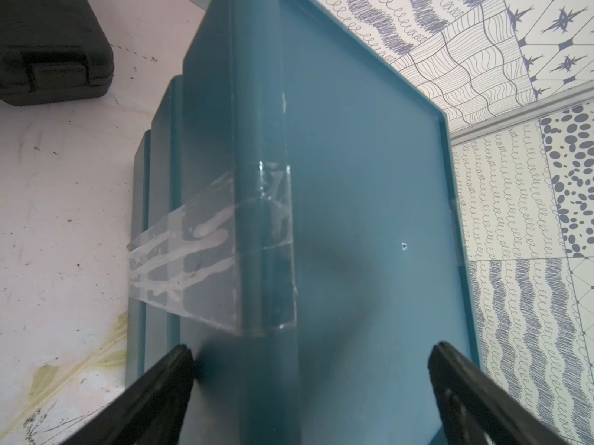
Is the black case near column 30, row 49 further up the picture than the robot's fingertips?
Yep.
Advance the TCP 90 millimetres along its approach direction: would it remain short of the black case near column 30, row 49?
yep
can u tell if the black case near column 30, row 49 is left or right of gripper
My answer: left.
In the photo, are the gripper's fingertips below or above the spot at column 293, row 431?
The gripper's fingertips appear above the spot at column 293, row 431 in the photo.
